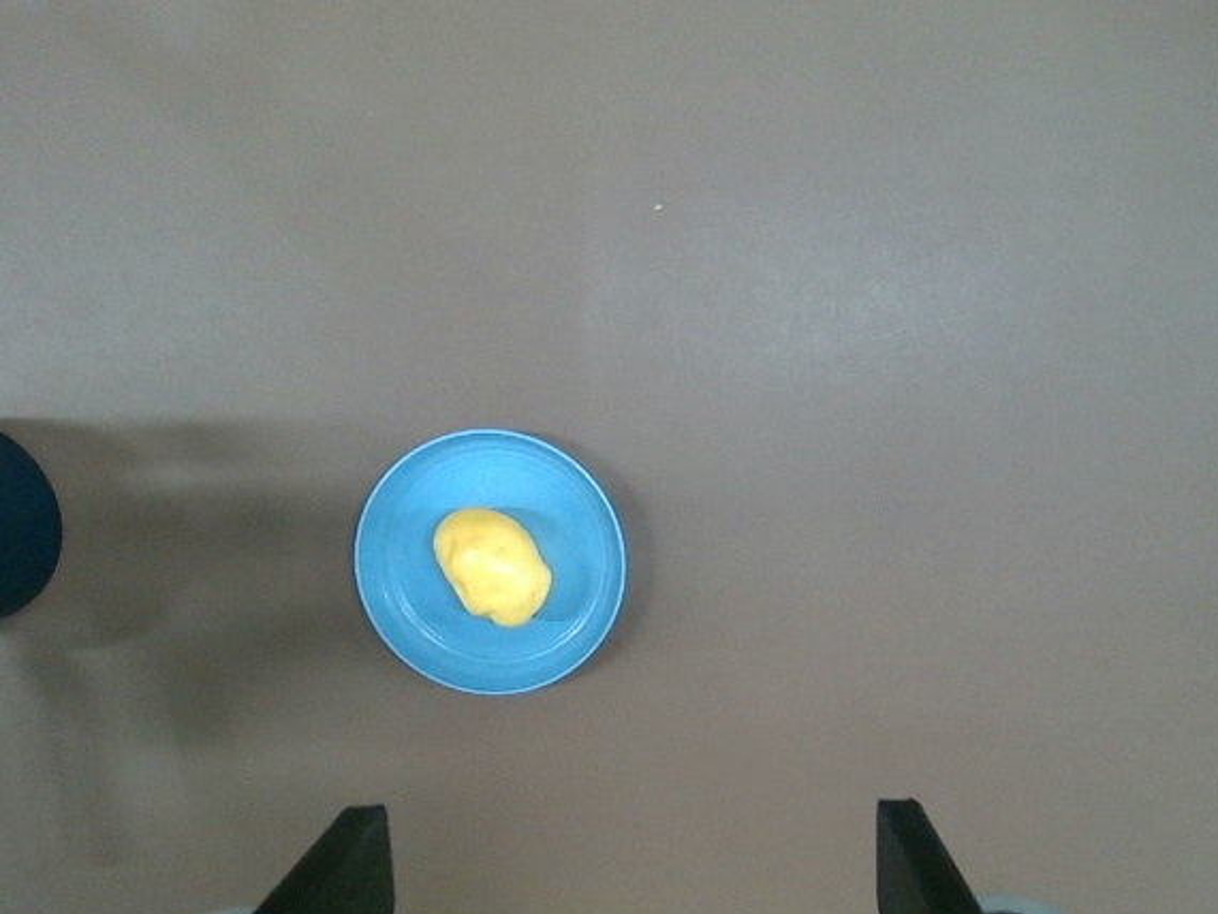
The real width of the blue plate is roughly 0.198 m.
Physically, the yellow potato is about 0.092 m in length.
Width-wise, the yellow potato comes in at 0.063 m.
